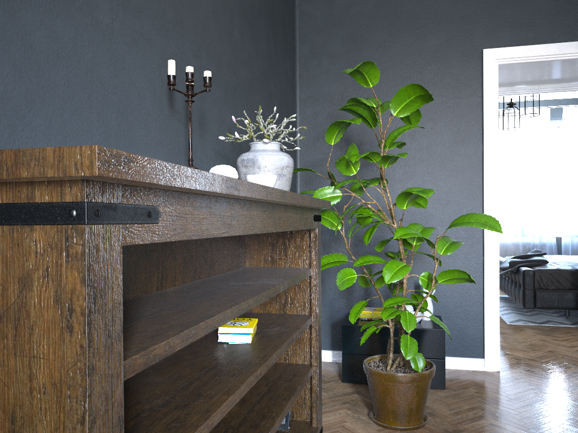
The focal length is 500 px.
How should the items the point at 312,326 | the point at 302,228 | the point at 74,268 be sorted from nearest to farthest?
the point at 74,268 < the point at 302,228 < the point at 312,326

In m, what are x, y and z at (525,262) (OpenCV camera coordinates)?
(2.55, 0.41, 5.41)

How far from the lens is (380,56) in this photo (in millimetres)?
3732

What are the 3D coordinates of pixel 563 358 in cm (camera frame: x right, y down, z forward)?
(210, 103, 383)

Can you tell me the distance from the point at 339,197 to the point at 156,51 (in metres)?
1.33

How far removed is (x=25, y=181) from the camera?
70cm

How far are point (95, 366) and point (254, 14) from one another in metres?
2.56

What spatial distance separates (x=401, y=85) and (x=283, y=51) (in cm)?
91

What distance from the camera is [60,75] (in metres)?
1.26

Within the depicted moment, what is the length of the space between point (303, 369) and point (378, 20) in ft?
8.75

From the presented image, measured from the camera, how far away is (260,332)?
2.06m

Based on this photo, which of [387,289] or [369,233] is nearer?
[369,233]

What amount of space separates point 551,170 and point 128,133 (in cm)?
801

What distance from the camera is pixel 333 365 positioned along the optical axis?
3.70 meters

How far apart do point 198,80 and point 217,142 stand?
304 millimetres

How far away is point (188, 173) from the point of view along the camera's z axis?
88 centimetres

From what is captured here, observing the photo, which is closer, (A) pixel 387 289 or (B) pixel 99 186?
(B) pixel 99 186

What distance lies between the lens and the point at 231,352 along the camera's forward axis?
1.75 metres

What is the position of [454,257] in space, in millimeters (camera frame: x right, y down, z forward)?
(1194, 238, 3621)

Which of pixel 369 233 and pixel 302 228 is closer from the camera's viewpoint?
pixel 302 228

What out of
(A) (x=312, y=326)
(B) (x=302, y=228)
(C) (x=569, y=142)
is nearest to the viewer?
(B) (x=302, y=228)

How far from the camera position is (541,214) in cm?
766

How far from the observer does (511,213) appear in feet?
25.5
